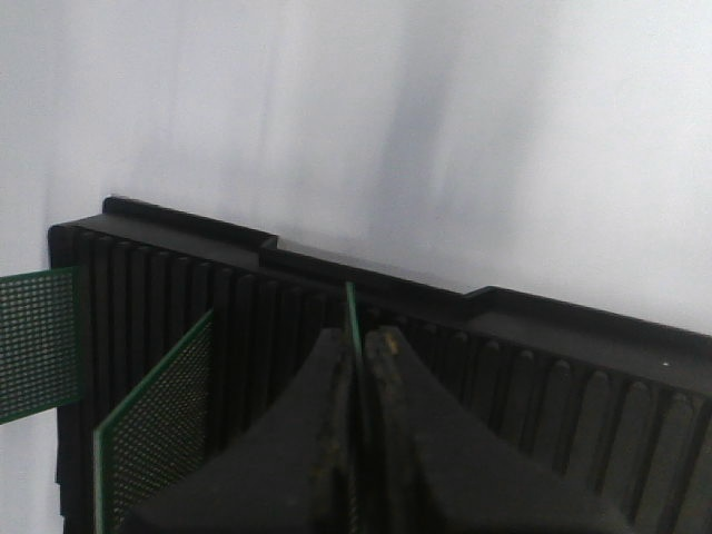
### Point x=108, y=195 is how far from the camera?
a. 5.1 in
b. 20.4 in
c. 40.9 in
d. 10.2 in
d. 10.2 in

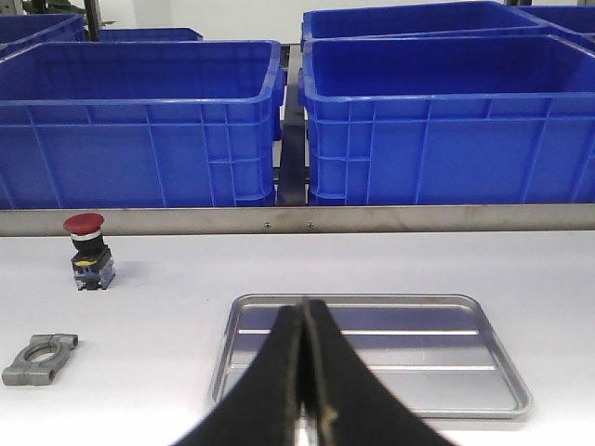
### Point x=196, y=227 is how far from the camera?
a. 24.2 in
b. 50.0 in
a. 24.2 in

